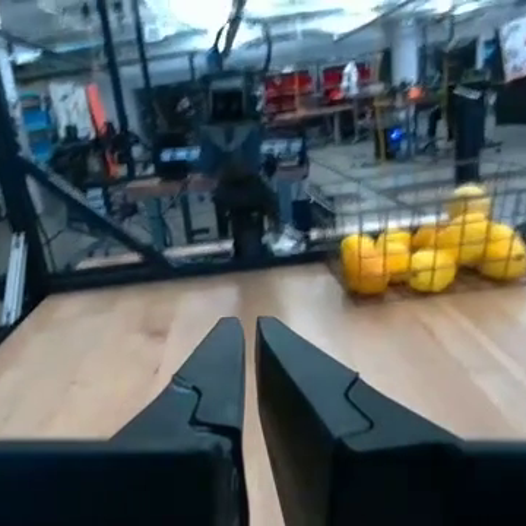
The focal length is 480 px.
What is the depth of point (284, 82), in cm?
432.8
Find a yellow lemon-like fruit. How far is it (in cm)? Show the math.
Pixel: (433, 275)
Edge pixels: (411, 268), (454, 273)
Span in the image = √((454 − 411)² + (273 − 268)²) = 43 px
Physical span ≈ 5.1 cm
Depth = focal length × physical span / span in the image = 480 × 5.1 / 43 = 56.9 cm
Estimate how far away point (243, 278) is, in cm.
72.9
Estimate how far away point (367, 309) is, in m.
0.56
